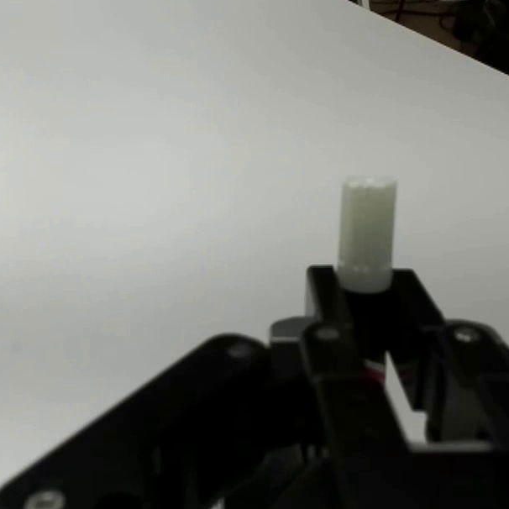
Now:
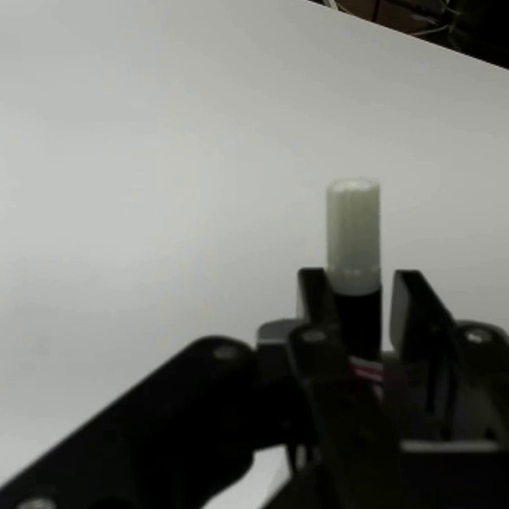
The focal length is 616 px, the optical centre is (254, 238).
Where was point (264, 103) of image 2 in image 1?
[262, 105]
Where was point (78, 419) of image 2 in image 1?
[43, 422]
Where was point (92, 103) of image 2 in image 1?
[91, 96]
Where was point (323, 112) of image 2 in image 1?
[320, 118]
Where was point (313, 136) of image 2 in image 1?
[306, 144]
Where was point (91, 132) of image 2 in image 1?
[87, 128]
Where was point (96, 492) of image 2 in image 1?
on the gripper
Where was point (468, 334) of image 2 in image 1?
on the gripper
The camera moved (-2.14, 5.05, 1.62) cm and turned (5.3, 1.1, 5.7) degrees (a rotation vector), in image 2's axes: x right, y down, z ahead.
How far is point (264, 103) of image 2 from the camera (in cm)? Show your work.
Match in image 1: (262, 105)
Lens distortion: small
With the camera's turn undone = (262, 105) rotated by (-5.3, -1.1, -5.7) degrees = (240, 164)
Shift in y = 164 − 103 = 61 px
Pixels from centre = 164 − 238 = -74 px
Depth = (focal length × move down − pixels from centre × move ahead) ÷ shift = (616 × 5.05 − (-74) × 1.62) ÷ 61 = (3110.8 − (-119.88)) ÷ 61 = 3230.68 ÷ 61 = 53.0 cm
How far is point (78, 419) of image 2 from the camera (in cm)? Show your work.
Match in image 1: (43, 422)
Lens distortion: small
With the camera's turn undone = (43, 422) rotated by (-5.3, -1.1, -5.7) degrees = (45, 509)
Shift in y = 509 − 419 = 90 px
Pixels from centre = 509 − 238 = 271 px
Depth = (focal length × move down − pixels from centre × move ahead) ÷ shift = (616 × 5.05 − 271 × 1.62) ÷ 90 = (3110.8 − 439.02) ÷ 90 = 2671.78 ÷ 90 = 29.7 cm
